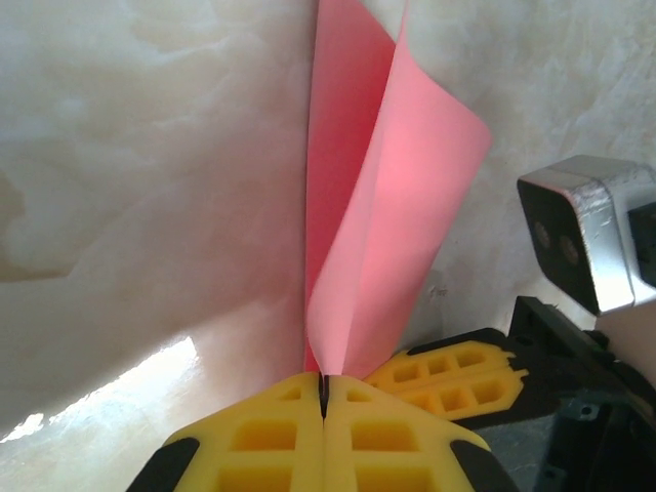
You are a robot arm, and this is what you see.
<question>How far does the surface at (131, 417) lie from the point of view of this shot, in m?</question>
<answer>0.103 metres</answer>
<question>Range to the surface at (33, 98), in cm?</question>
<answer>7.8 centimetres</answer>
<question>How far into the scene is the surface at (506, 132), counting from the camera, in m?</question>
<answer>0.186 metres</answer>
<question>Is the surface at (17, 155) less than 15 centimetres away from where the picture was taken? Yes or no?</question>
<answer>yes</answer>
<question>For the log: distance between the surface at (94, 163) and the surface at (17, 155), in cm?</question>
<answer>1.3 centimetres</answer>
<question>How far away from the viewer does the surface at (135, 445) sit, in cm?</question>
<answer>10.5 centimetres</answer>
